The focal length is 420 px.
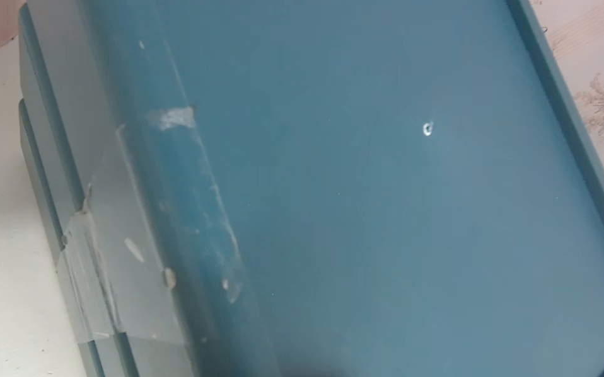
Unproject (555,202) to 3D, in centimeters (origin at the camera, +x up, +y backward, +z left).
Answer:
(-0.5, -18.2, -9.7)

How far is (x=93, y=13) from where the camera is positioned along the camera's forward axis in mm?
83

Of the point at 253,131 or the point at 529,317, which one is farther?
the point at 529,317

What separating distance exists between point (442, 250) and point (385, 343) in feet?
0.123

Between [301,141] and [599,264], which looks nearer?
[301,141]

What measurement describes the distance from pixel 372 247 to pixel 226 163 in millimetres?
47

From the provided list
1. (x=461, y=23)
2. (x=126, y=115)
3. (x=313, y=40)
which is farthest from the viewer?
(x=461, y=23)

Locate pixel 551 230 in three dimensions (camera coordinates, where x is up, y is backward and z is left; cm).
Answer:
(-1.5, -17.5, -9.2)

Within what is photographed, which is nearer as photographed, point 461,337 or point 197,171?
point 197,171

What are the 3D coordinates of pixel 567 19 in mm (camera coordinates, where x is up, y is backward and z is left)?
(229, -679, -375)

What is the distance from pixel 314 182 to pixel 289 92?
24 millimetres

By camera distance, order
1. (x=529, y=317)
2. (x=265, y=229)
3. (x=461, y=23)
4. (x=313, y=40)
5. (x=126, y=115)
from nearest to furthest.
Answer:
(x=126, y=115) < (x=265, y=229) < (x=313, y=40) < (x=529, y=317) < (x=461, y=23)

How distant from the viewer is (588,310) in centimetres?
17.4

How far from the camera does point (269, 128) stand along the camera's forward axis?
11.0 centimetres

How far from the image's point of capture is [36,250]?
25.2cm

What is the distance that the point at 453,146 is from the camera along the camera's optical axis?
154 millimetres

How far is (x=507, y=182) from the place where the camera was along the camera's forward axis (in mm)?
167

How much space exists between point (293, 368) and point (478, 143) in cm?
10.7

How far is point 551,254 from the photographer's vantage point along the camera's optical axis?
170 mm

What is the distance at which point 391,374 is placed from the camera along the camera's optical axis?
0.111m

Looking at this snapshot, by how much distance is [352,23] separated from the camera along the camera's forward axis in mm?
140

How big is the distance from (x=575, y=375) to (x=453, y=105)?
9.7 centimetres

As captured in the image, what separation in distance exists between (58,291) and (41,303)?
0.012 metres
